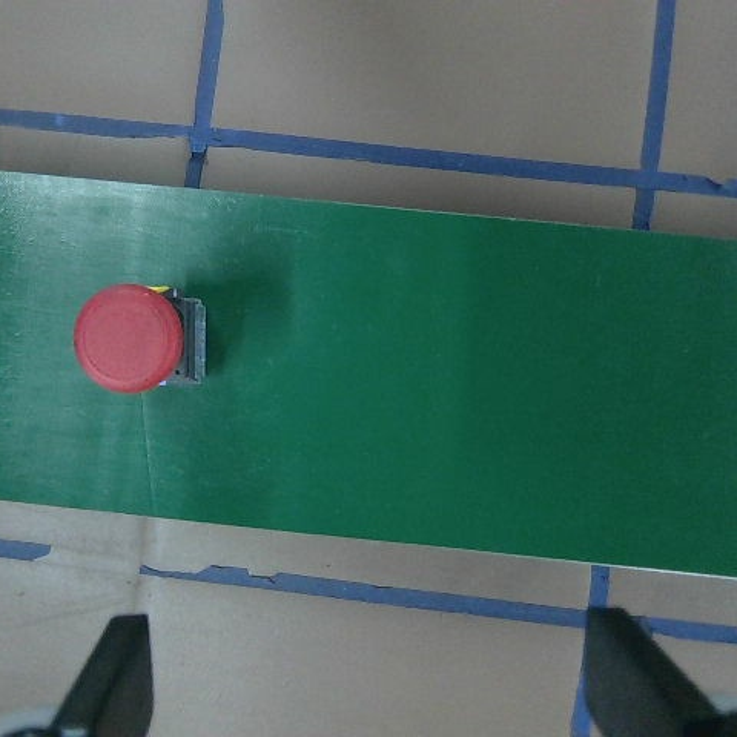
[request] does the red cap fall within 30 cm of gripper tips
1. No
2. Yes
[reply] 2.
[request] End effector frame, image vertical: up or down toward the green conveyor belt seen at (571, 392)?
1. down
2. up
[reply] 2.
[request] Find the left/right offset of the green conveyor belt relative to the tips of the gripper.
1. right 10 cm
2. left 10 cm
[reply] 1.
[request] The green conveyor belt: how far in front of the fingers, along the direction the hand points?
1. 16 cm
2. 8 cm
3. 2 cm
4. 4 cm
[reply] 1.
